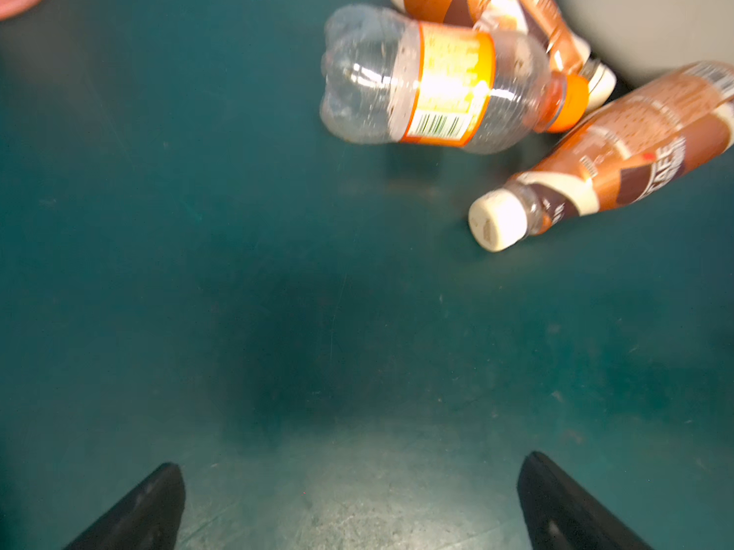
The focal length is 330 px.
<question>To nest the brown-label bottle at (638, 158) onto the orange-label bottle at (438, 80), which horizontal direction must the brown-label bottle at (638, 158) move as the camera sees it: right or left?</question>
<answer>Left</answer>
<question>Suppose the lens faces north horizontally: is the brown-label bottle at (638, 158) more to the east or west of the image centre?</question>
<answer>East</answer>
<question>If the gripper was sweeping leftward in the camera view to line up with the orange-label bottle at (438, 80) and stopped now, which describes its error, stopped short or overshot?</question>
<answer>Overshot</answer>
